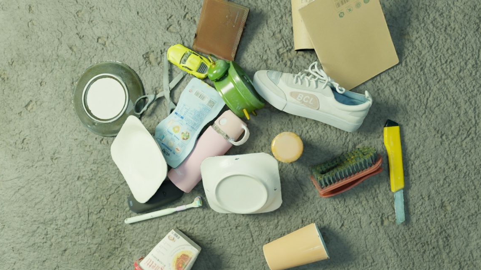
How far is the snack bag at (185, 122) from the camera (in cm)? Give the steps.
Edges: (213, 87), (163, 155)
True size across the line of sight ~ 18.4 cm
Size in pixels = sqrt((213 - 163)**2 + (155 - 87)**2) = 84 px
Focal length ~ 390 px
Distance = focal length * true size / size in pixels = 390 * 18.4 / 84 = 85.4 cm
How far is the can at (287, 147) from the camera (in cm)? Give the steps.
Edges: (270, 147), (303, 147)
True size across the line of sight ~ 6.6 cm
Size in pixels = 303 - 270 = 33 px
Distance = focal length * true size / size in pixels = 390 * 6.6 / 33 = 78.0 cm
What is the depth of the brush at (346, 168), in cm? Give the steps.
Edges: (314, 185), (381, 156)
True size across the line of sight ~ 15.1 cm
Size in pixels = sqrt((381 - 314)**2 + (185 - 156)**2) = 73 px
Distance = focal length * true size / size in pixels = 390 * 15.1 / 73 = 80.7 cm
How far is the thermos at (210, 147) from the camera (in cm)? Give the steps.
Edges: (175, 185), (241, 119)
True size across the line of sight ~ 20.2 cm
Size in pixels = sqrt((241 - 175)**2 + (185 - 119)**2) = 93 px
Distance = focal length * true size / size in pixels = 390 * 20.2 / 93 = 84.7 cm
